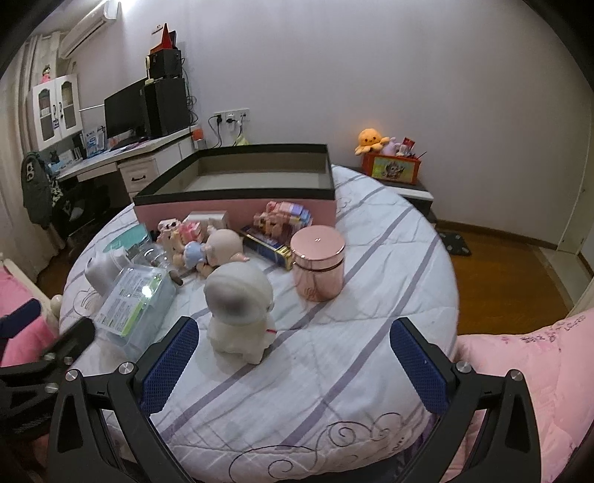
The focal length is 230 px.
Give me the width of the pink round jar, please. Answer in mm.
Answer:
Close to 40mm.
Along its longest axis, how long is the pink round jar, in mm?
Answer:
Somewhere around 65mm.
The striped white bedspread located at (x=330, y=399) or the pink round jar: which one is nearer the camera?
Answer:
It looks like the striped white bedspread is nearer.
